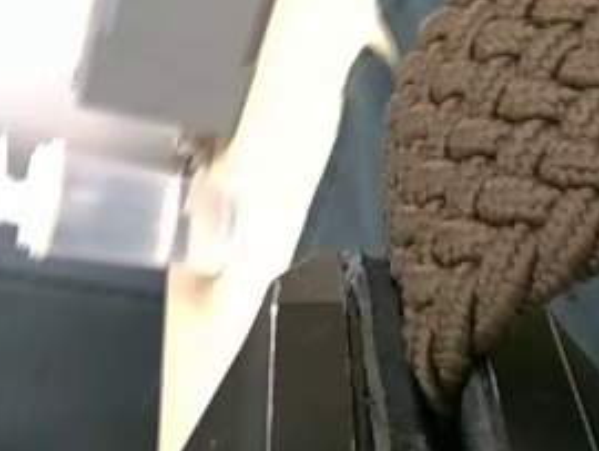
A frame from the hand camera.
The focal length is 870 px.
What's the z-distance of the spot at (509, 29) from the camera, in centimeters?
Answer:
Close to 7.3 centimeters.
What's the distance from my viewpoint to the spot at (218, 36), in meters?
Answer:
Roughly 0.663 meters.
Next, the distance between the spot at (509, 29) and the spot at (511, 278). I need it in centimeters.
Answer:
Around 2.2 centimeters, point to point.
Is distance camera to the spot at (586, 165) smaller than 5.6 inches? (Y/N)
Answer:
Y
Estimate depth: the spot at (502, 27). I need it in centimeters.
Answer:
Maybe 7.3 centimeters.
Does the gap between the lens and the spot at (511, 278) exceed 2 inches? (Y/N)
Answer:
Y
